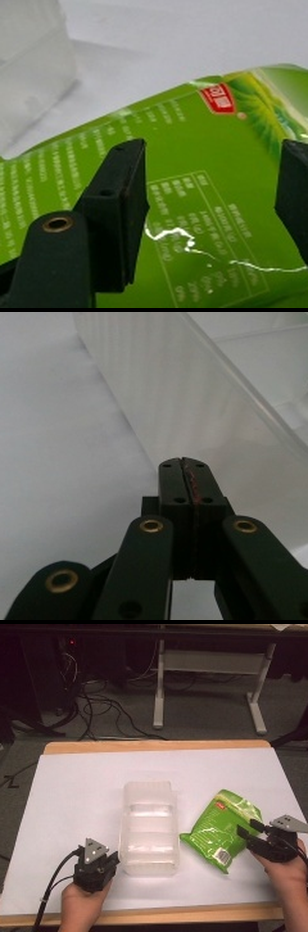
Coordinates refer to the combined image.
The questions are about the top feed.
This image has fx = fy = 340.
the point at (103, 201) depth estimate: 7 cm
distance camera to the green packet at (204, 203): 14 cm
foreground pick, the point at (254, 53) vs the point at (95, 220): the point at (95, 220)
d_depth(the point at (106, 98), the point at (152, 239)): 13 cm
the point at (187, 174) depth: 15 cm
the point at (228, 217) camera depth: 14 cm
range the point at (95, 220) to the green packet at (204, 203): 8 cm
